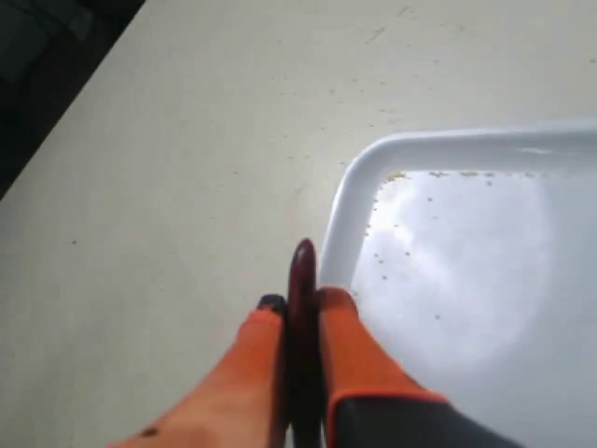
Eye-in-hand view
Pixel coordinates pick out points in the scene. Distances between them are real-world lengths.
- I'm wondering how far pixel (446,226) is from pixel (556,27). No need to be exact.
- 106 mm
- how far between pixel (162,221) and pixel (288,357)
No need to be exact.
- 271 mm
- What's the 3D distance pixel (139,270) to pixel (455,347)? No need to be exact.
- 237 mm
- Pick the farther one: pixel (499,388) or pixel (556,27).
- Pixel (556,27)
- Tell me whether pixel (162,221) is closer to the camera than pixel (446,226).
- No
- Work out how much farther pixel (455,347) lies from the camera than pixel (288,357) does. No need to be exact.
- 86 mm
